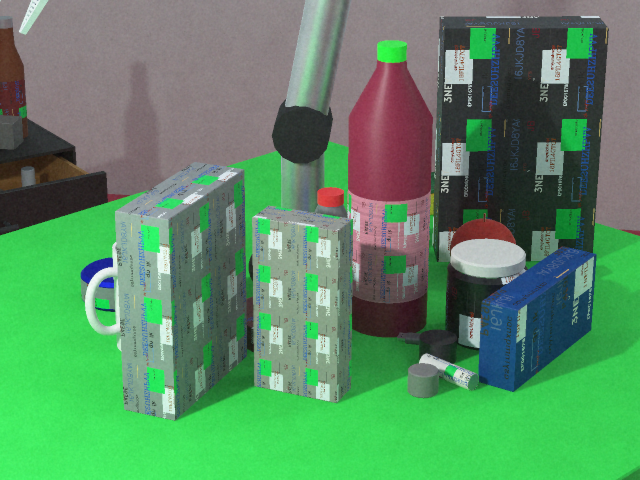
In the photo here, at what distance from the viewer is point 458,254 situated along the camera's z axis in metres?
1.655

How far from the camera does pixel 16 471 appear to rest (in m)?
1.427

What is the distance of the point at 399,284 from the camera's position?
167.5 centimetres

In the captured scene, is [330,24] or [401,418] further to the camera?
[330,24]

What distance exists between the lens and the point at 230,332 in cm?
160.3

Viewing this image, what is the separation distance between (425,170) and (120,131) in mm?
2938

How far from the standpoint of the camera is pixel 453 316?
1666 millimetres

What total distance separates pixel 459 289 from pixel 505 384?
0.122 m

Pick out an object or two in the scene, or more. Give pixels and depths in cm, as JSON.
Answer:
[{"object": "jar", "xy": [477, 283], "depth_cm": 163.4}, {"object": "battery", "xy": [452, 372], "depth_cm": 158.4}]

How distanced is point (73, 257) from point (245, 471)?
0.561 metres

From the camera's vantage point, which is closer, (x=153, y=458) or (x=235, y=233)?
(x=153, y=458)

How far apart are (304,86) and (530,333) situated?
0.432 metres

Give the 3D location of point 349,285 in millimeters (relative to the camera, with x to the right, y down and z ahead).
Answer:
(29, 44, 1535)

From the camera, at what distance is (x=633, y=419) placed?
1.524 meters

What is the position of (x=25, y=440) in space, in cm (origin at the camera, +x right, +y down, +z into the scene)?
(-27.6, 18.8, 148.1)

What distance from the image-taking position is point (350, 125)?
5.388 feet

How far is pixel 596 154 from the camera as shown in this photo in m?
1.849

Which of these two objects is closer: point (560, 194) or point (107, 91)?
point (560, 194)
